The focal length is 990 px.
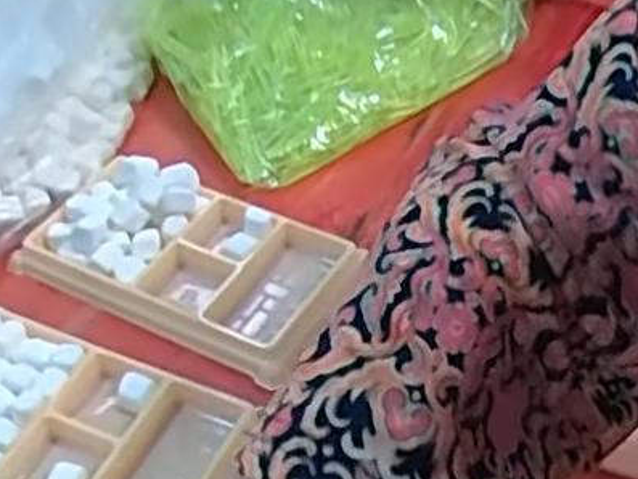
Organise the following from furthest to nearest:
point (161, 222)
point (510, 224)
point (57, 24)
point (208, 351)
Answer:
point (57, 24), point (161, 222), point (208, 351), point (510, 224)

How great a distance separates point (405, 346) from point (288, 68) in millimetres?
272

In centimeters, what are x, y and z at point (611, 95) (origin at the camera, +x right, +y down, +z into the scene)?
(6.7, -3.3, 23.0)

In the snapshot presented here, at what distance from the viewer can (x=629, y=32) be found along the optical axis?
236mm

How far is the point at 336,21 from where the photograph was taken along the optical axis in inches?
19.45

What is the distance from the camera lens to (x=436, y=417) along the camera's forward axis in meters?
0.22

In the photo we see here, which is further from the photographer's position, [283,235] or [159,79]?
[159,79]

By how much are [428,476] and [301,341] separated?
17.1 centimetres

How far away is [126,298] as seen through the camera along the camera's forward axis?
0.40m

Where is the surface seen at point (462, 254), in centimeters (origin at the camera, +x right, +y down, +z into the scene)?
(3.4, 0.4, 23.4)

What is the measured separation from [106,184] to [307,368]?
239 mm

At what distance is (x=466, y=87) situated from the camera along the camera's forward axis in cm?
51.2

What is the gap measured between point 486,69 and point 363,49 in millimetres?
72

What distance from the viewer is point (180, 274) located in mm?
419

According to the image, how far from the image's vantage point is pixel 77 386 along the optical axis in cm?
36.8

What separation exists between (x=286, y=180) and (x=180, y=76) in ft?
0.28

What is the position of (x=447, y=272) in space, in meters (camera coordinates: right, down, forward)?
(0.030, 0.008, 0.231)

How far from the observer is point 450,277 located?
0.756ft

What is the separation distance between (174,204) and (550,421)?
0.21m

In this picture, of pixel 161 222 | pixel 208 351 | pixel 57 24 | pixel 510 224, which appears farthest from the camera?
pixel 57 24

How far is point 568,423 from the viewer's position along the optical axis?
279 mm

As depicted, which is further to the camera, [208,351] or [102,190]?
[102,190]

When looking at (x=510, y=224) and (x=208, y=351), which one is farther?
(x=208, y=351)
